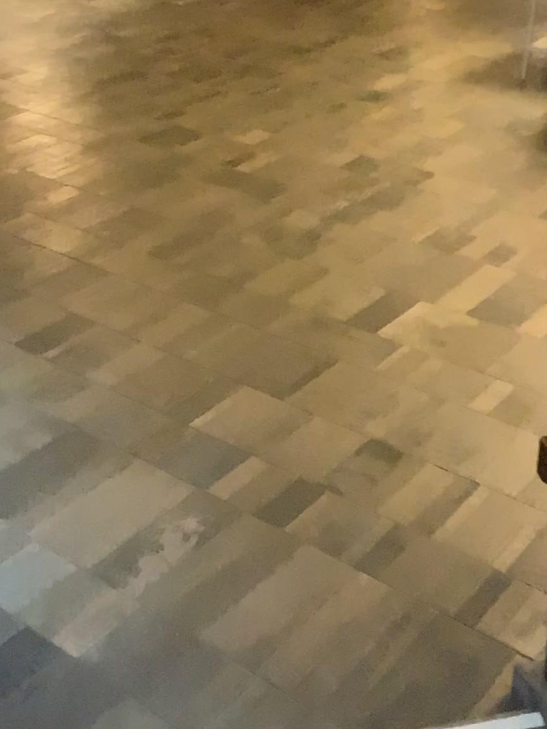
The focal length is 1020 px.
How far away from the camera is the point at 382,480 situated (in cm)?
421

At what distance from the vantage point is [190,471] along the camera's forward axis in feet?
14.2

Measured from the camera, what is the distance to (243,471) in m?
4.30

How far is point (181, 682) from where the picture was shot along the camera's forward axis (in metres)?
3.34

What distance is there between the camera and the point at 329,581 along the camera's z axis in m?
3.73

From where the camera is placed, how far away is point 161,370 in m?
5.04

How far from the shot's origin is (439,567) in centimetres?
377
